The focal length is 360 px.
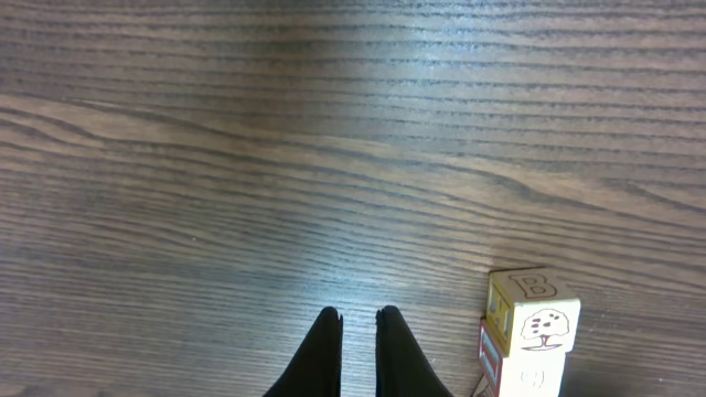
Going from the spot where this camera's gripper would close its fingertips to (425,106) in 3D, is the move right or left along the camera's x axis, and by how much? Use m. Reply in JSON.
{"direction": "right", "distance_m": 0.031}

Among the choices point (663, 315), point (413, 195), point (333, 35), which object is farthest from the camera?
point (663, 315)

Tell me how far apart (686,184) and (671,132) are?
0.098 feet

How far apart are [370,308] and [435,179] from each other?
0.077 m

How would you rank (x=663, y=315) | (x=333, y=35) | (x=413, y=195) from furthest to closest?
(x=663, y=315) > (x=413, y=195) > (x=333, y=35)

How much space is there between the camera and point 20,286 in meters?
0.178

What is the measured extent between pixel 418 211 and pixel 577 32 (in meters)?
0.101

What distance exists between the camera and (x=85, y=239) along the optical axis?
171mm

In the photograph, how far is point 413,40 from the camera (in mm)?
146

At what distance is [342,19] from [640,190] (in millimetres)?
163

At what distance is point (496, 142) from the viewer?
0.533ft

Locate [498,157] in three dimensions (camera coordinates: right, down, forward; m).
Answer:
(0.066, -0.019, 0.165)

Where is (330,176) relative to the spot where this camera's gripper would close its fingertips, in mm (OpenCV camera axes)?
(-10, -44, 70)

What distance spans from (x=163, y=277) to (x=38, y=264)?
0.197ft

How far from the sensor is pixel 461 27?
14.5 centimetres

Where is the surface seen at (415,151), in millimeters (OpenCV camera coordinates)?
(27, -22, 162)

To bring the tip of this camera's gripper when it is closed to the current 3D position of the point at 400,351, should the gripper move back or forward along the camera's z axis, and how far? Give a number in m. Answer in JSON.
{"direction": "back", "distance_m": 0.026}

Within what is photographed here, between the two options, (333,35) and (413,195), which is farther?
(413,195)

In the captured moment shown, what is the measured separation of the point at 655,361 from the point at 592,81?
0.580ft

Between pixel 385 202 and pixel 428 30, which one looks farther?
pixel 385 202

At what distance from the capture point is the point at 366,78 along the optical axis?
0.151 meters

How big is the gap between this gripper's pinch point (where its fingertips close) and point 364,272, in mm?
88

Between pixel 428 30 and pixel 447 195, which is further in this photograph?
pixel 447 195

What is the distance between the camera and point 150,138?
0.156 metres

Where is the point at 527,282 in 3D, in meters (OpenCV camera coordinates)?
(0.084, 0.041, 0.174)

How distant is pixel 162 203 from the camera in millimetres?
166

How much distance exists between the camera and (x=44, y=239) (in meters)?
0.170
